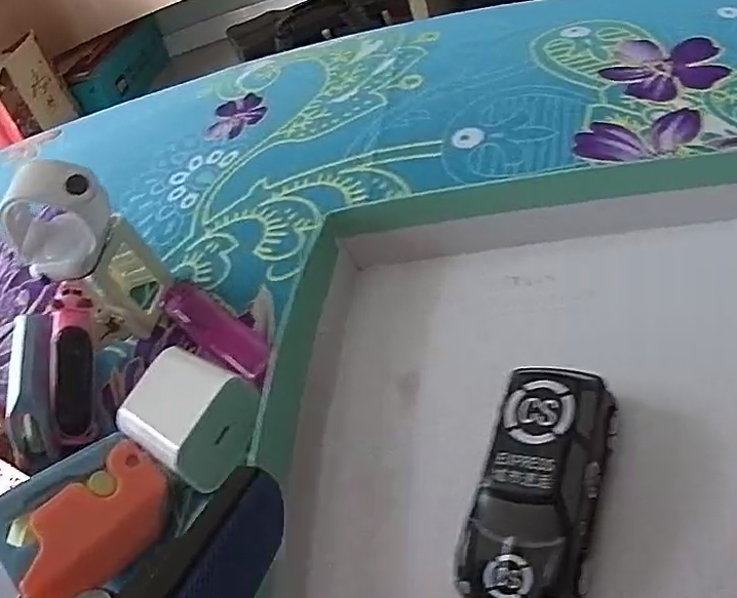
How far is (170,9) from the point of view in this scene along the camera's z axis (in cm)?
166.5

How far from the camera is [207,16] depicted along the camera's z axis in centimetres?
167.3

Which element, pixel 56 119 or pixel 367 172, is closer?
pixel 367 172

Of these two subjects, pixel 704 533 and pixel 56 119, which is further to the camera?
pixel 56 119

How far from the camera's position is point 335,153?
0.317 meters

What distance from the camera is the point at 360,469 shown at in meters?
0.199

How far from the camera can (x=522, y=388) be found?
0.163 m

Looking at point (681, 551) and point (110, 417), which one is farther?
point (110, 417)

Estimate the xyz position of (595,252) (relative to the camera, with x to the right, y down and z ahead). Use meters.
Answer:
(0.083, -0.017, 0.220)

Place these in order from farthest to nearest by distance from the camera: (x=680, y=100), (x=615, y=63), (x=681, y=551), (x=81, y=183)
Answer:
1. (x=615, y=63)
2. (x=680, y=100)
3. (x=81, y=183)
4. (x=681, y=551)

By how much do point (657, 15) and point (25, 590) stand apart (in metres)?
0.401

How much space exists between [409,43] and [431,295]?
20.3 centimetres

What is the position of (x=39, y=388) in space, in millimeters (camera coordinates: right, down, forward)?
(-143, 36, 242)

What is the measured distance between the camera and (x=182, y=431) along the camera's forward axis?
0.688 feet

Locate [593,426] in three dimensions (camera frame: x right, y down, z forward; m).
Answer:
(0.059, 0.034, 0.157)

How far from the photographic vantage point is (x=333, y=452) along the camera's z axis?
20.7cm

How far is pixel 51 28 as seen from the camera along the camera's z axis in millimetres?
1521

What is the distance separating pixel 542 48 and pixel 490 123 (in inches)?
2.73

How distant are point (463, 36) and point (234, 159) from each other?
153 millimetres

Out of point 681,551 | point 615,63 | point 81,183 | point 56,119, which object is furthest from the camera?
point 56,119

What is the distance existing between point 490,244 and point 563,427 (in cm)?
10.2

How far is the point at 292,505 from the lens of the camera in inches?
7.56

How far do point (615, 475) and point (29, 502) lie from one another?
0.642 feet
